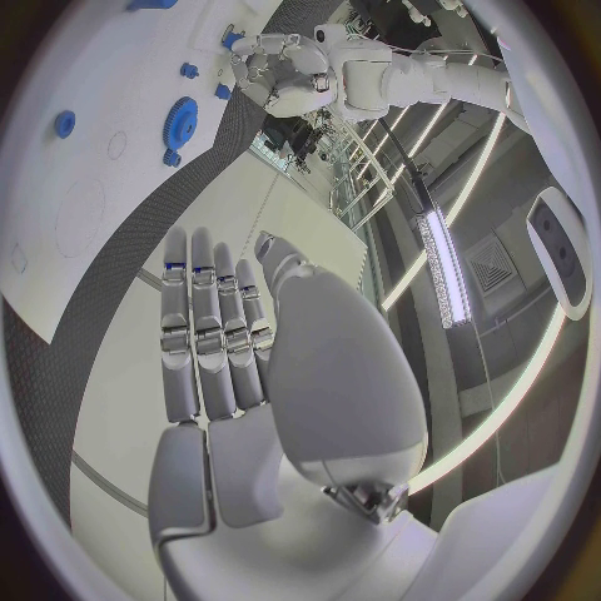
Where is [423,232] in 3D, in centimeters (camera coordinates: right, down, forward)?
(52.0, -22.2, 54.9)

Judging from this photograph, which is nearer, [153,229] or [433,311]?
[153,229]

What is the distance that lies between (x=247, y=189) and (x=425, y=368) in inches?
96.55

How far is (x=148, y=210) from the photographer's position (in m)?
0.193

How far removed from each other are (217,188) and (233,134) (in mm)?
729

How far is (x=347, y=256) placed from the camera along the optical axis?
4.319 feet

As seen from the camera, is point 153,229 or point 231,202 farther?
point 231,202

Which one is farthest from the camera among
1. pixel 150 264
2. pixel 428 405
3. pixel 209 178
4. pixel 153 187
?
pixel 428 405

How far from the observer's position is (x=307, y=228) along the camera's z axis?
1185mm

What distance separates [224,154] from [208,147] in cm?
14.3

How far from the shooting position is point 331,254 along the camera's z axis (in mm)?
1270

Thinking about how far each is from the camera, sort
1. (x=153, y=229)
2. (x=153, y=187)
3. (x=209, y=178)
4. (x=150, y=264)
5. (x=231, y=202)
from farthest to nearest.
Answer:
(x=231, y=202), (x=150, y=264), (x=209, y=178), (x=153, y=229), (x=153, y=187)

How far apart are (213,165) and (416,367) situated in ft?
8.127

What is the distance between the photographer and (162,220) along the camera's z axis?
25.3 cm

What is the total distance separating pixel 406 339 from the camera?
202.3 cm

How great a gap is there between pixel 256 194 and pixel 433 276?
42.27 inches

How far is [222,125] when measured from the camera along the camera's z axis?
0.882 feet

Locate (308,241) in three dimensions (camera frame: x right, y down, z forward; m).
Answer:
(0.100, -0.348, 1.201)

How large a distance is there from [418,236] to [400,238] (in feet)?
1.227

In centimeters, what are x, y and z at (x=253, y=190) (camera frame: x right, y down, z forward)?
(-27.8, -59.5, 103.8)

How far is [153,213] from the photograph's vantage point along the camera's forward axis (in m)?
0.211

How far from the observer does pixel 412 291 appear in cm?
221.1

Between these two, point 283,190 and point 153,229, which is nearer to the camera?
point 153,229
